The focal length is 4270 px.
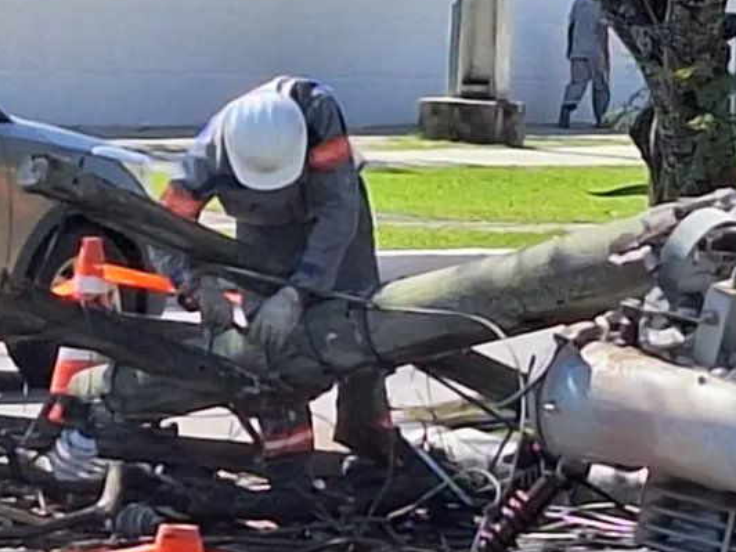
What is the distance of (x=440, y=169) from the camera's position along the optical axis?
131ft

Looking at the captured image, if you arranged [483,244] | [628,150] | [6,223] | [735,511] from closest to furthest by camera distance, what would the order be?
1. [735,511]
2. [6,223]
3. [483,244]
4. [628,150]

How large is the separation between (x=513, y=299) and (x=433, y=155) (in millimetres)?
29831

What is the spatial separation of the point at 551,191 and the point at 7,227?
16173 mm

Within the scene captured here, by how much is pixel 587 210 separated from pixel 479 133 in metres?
13.6

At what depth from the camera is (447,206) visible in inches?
1307

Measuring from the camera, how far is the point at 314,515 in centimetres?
1343

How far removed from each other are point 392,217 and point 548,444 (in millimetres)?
18934

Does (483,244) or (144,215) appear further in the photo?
(483,244)

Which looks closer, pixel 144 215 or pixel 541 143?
pixel 144 215

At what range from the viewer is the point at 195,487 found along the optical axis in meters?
13.4

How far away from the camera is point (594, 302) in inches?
514

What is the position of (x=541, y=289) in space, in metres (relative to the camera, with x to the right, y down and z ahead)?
(0.54, 0.04, 13.17)

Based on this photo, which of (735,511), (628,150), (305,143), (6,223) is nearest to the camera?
(735,511)

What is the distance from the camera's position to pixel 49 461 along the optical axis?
44.9 feet

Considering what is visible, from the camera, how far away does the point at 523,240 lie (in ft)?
95.5

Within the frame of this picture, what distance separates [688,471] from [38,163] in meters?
2.51

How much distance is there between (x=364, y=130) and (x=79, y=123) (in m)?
3.46

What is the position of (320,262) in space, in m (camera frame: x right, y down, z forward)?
(-0.16, -0.05, 14.04)

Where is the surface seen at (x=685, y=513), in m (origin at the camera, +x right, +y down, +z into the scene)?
(0.90, 0.68, 12.15)

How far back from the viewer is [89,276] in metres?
15.4

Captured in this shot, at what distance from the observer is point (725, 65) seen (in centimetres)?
1867

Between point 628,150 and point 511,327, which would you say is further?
point 628,150
